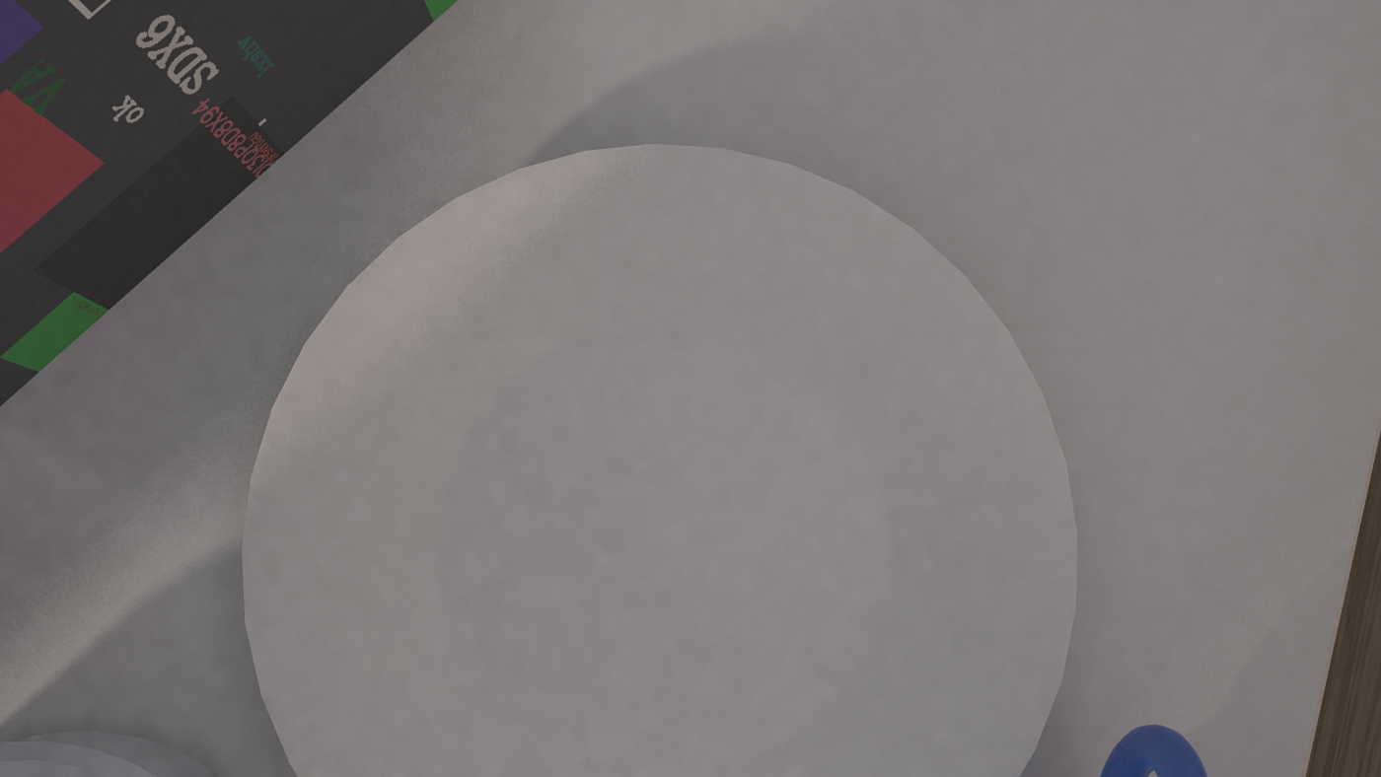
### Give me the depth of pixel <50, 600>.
13.5 inches

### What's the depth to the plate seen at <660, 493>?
13.6 inches

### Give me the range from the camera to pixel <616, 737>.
13.1 inches

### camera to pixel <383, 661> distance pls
13.0 inches

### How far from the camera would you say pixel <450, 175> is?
14.4 inches

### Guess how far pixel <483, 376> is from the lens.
13.7 inches

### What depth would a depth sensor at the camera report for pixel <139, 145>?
12.2 inches

